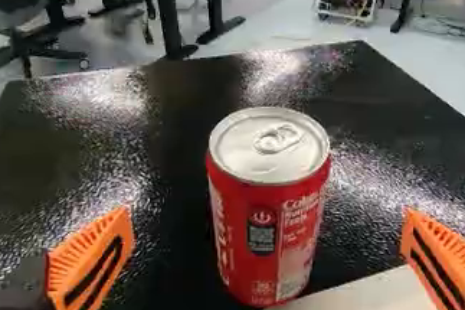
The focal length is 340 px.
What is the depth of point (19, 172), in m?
0.29
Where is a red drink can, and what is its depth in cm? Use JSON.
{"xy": [268, 201], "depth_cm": 14.1}
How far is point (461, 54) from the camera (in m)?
2.46
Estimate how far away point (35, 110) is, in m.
0.36
